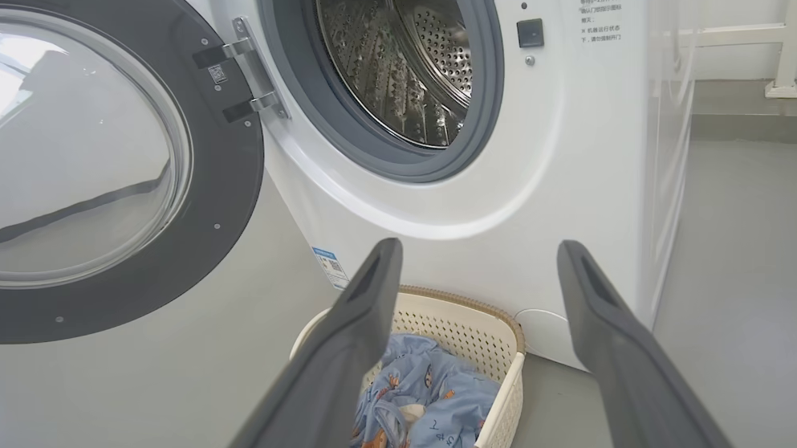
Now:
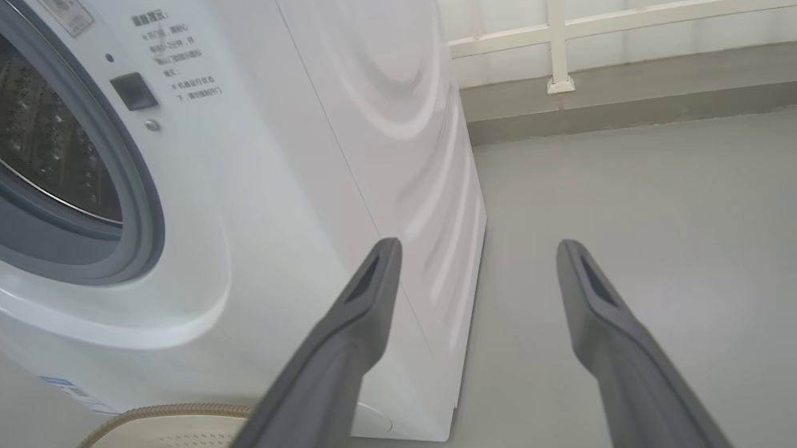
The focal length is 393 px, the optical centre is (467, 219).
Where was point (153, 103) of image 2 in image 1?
[541, 44]
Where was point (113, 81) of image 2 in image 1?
[518, 23]
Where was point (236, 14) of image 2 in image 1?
out of view
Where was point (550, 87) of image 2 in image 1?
[769, 91]
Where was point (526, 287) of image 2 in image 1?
[721, 280]
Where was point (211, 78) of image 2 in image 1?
[618, 27]
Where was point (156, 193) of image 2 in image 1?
[498, 114]
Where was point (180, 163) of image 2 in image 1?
[534, 92]
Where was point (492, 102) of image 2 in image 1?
[697, 98]
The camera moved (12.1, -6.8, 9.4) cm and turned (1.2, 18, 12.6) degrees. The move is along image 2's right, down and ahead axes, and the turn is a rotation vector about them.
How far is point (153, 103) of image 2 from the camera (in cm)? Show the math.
Same point in image 1: (541, 44)
Lens distortion: small
Without the rotation = (541, 44) rotated by (-1.2, -18, -12.6) degrees = (378, 55)
Disparity in x = 378 - 153 = 225 px
Pixels from centre = 378 - 467 = -89 px
Depth = (focal length · move right - pixels from centre · move ahead) / disparity = (393 · 12.1 - (-89) · 9.4) / 225 = (4755.3 - (-836.6)) / 225 = 5591.9 / 225 = 24.9 cm
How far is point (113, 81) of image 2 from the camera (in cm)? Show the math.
Same point in image 1: (518, 23)
Lens distortion: too large to triangulate
Depth ≈ 23.4 cm
